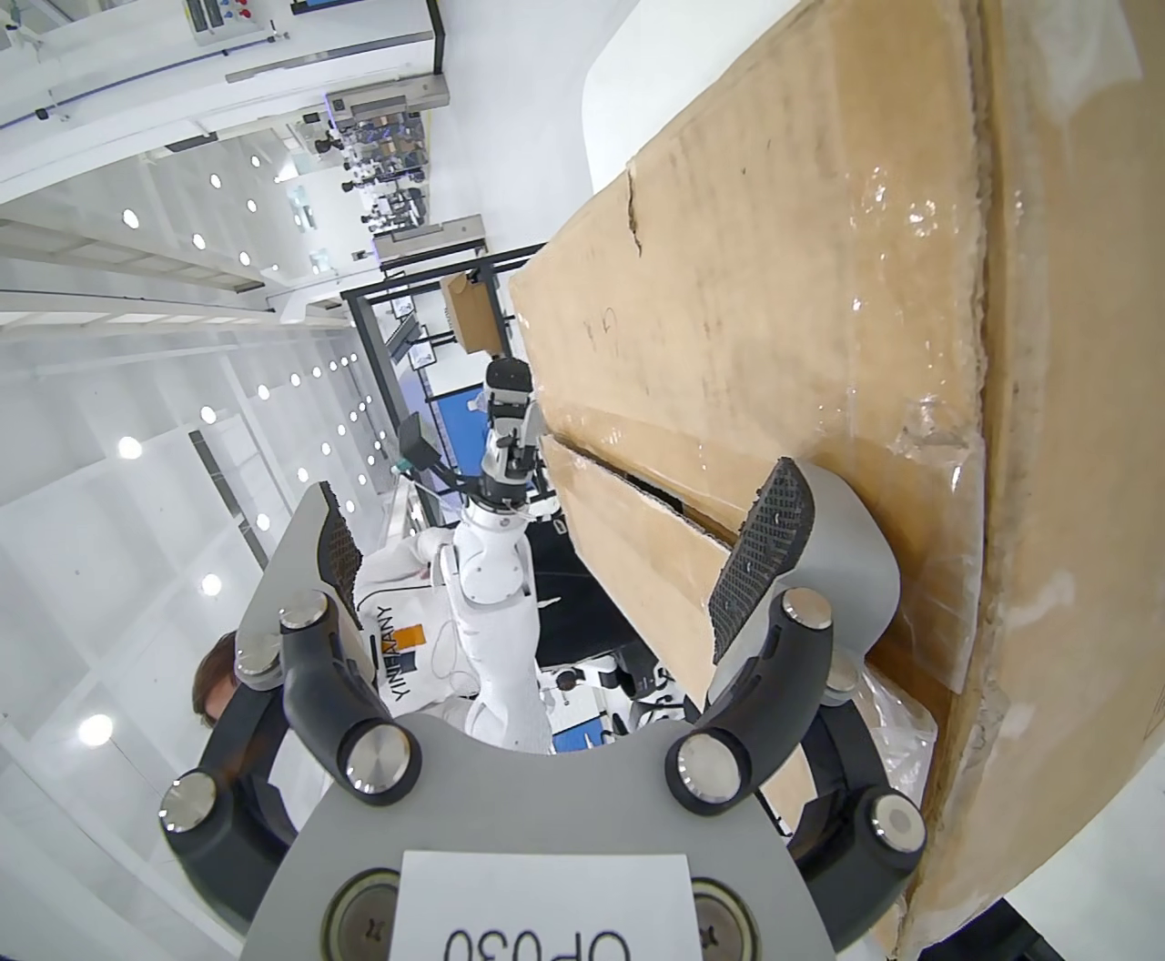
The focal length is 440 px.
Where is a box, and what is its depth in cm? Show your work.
Location: (467, 301)
Edge pixels: (459, 273), (480, 349)
Span in the image = √((480 − 459)² + (349 − 273)²) = 79 px
Actual span ≈ 22.1 cm
Depth = focal length × actual span ÷ span in the image = 440 × 22.1 ÷ 79 = 123.1 cm
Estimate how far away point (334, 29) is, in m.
3.124
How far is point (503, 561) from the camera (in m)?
0.514
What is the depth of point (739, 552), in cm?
9.6
